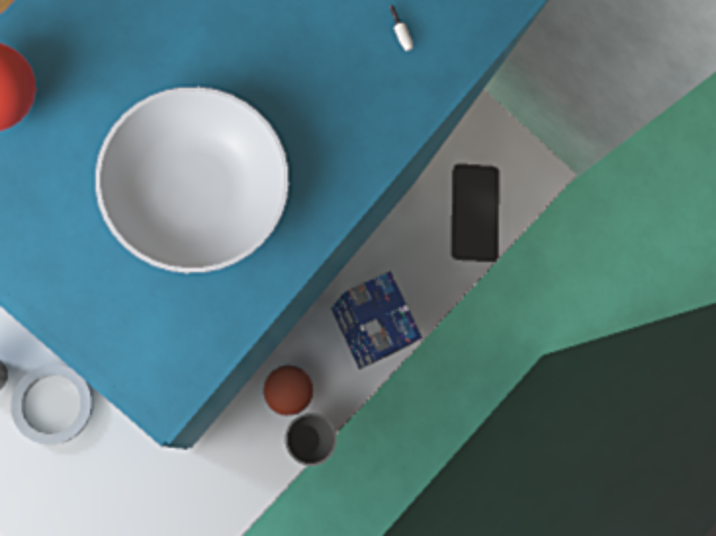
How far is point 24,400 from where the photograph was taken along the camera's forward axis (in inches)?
54.97

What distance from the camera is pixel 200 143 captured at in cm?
78.4

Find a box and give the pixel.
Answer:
[374,319]

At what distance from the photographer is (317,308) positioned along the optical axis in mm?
1474

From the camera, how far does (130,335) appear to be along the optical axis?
0.76m

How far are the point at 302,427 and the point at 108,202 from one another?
749 mm

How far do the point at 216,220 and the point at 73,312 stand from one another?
12.2 centimetres

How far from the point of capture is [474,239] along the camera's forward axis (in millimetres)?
1511

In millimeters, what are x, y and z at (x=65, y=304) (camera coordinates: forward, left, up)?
(756, 210, -26)

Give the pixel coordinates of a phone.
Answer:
[474,214]

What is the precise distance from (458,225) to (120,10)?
79.7cm

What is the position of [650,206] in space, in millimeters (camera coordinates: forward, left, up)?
(2501, -684, 145)

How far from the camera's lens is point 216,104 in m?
0.77

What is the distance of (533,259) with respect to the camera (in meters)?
2.44

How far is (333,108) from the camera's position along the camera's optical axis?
31.77 inches
